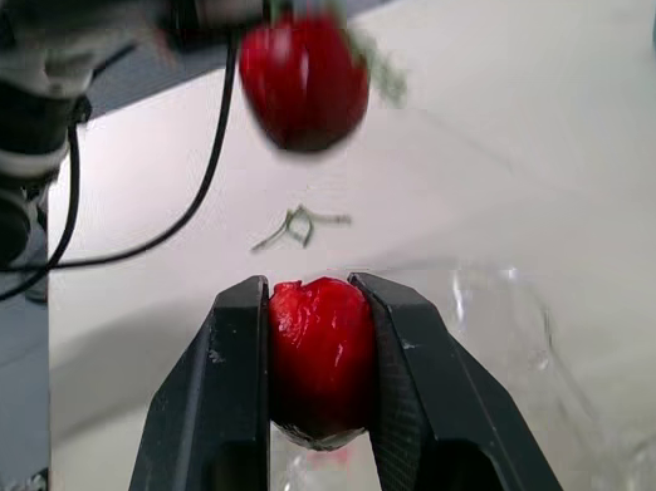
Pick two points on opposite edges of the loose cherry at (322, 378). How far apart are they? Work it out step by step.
Physical size ≈ 2.8 cm
Endpoints: (322, 278), (322, 450)
Size in the image = 450 − 278 = 172 px
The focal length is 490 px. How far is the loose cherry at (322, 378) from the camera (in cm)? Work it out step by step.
Depth = focal length × physical size / size in the image = 490 × 2.8 / 172 = 8.0 cm
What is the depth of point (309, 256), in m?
0.365
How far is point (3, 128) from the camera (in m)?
0.246
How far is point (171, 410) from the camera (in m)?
0.063
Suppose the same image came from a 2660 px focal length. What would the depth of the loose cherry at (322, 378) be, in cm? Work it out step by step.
Depth = focal length × physical size / size in the image = 2660 × 2.8 / 172 = 43.3 cm
